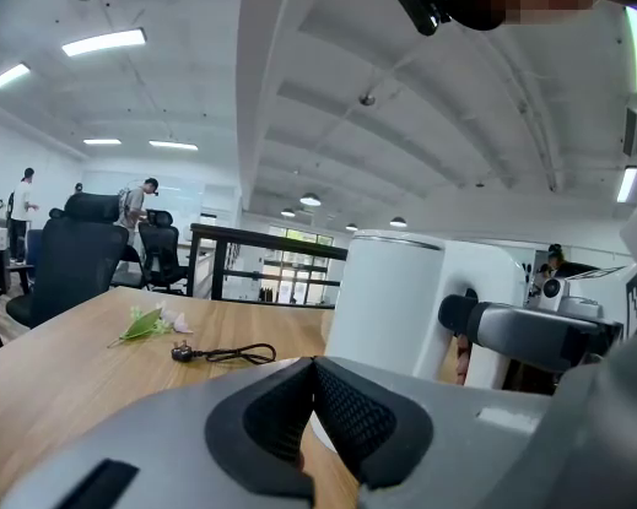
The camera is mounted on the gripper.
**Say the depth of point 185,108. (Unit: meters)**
about 2.92 m

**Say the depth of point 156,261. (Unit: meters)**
about 1.61 m

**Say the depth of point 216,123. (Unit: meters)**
about 3.56 m

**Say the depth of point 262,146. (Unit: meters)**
about 4.45 m

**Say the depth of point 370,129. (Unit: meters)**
about 3.33 m

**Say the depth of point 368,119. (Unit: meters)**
about 3.23 m

